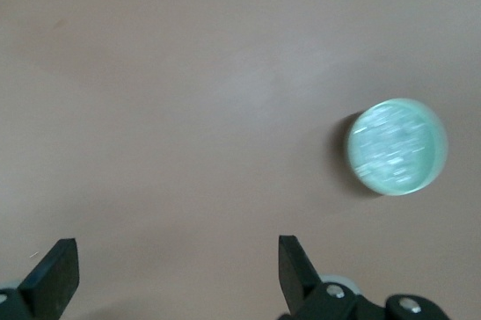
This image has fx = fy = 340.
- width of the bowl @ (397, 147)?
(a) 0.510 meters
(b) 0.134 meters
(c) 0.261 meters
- (b)
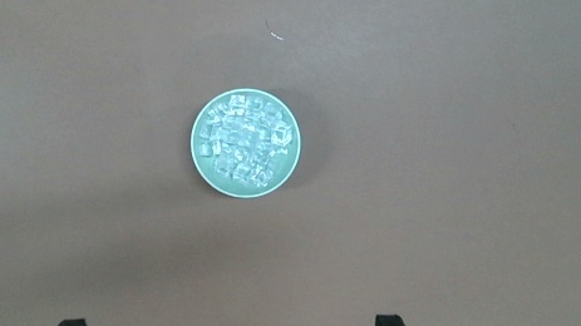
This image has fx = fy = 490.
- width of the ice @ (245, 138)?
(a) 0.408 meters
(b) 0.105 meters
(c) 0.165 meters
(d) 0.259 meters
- (b)
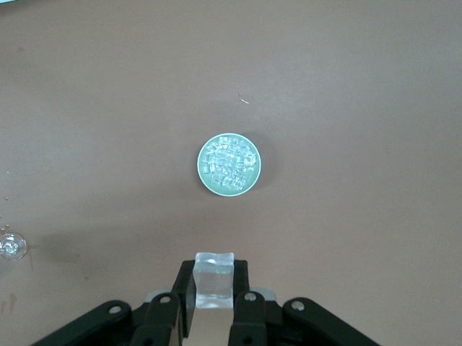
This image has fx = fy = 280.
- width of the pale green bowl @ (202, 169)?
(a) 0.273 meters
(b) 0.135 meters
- (b)
